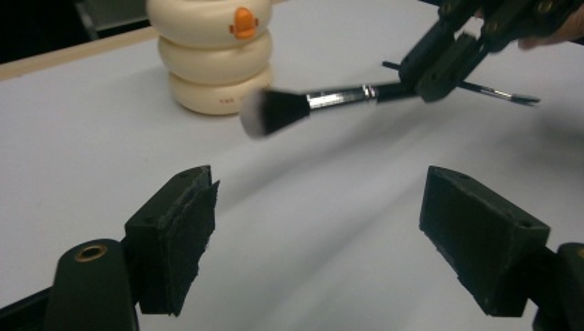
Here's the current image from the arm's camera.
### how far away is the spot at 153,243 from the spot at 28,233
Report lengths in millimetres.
192 mm

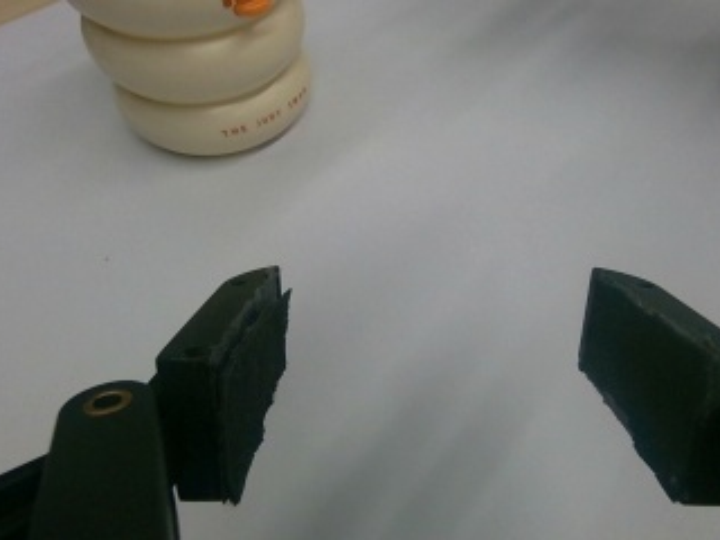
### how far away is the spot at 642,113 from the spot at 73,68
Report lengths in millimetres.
345 mm

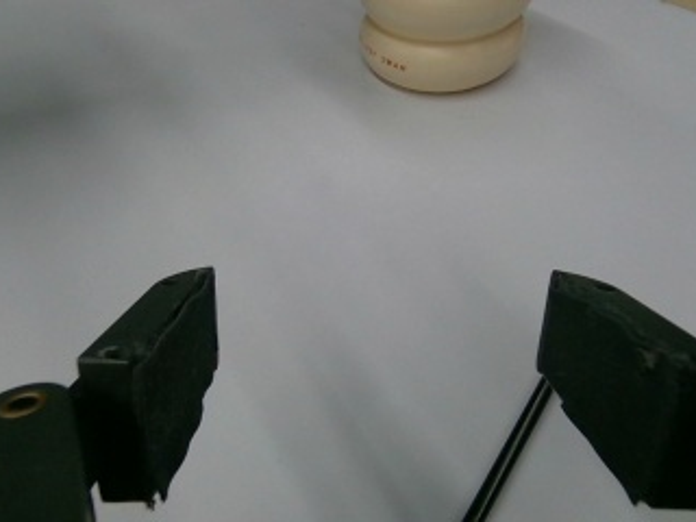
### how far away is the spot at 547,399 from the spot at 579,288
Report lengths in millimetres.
103 mm

